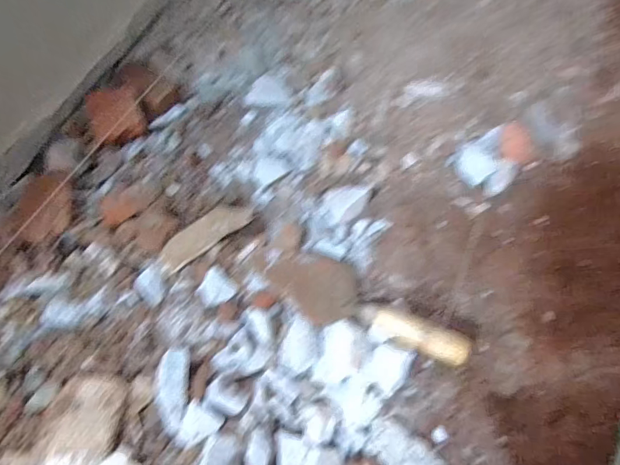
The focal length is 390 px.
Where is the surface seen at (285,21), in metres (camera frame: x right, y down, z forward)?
(-0.055, -0.458, 0.848)

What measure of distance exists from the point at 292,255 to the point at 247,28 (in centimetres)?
55.6

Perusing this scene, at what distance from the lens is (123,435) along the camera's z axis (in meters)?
0.48

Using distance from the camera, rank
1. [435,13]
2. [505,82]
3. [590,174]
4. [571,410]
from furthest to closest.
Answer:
[435,13] > [505,82] > [590,174] > [571,410]

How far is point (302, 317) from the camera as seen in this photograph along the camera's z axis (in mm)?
561

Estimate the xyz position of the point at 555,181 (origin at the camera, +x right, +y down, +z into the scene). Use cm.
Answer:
(41.6, -8.7, 69.4)

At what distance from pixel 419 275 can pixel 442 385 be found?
0.16 m

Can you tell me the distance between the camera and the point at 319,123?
0.71 m

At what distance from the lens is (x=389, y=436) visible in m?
0.49

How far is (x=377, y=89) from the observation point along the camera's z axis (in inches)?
29.57

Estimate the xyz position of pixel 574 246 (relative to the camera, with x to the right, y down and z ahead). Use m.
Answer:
(0.408, 0.022, 0.630)

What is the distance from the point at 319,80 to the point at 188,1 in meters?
0.37

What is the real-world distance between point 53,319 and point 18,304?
92 millimetres

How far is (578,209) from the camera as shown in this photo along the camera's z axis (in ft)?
2.17

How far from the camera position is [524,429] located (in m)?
0.52

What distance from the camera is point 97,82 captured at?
721 millimetres

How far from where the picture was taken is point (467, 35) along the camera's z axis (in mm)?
840

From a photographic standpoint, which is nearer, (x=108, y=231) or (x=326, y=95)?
(x=108, y=231)

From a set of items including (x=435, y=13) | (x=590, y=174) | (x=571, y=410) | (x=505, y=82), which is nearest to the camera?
(x=571, y=410)

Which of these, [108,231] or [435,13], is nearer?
[108,231]

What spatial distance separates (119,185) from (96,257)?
154 mm

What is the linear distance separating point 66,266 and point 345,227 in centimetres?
43.3
